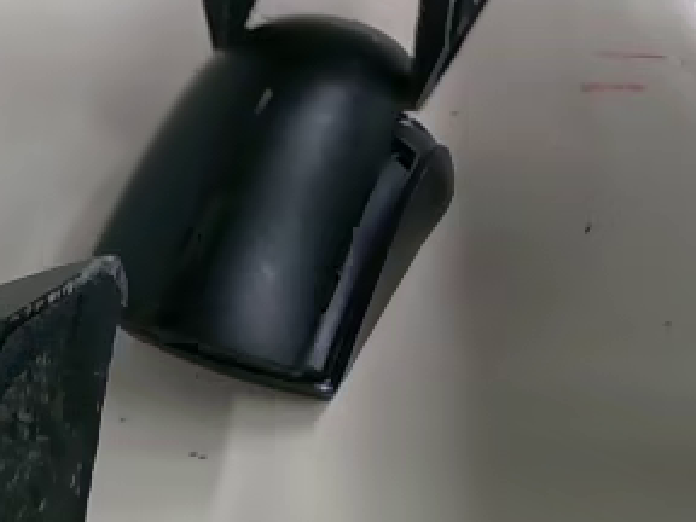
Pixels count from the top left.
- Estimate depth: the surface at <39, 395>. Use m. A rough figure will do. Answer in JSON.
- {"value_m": 0.08}
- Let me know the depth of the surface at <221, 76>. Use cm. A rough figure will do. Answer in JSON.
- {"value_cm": 23}
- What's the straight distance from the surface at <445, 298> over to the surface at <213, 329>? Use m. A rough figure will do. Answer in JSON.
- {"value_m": 0.06}
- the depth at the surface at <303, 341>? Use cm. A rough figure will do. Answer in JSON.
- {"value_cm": 20}
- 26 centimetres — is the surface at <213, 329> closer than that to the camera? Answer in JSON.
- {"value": true}
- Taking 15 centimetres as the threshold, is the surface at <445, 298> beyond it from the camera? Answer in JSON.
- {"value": true}
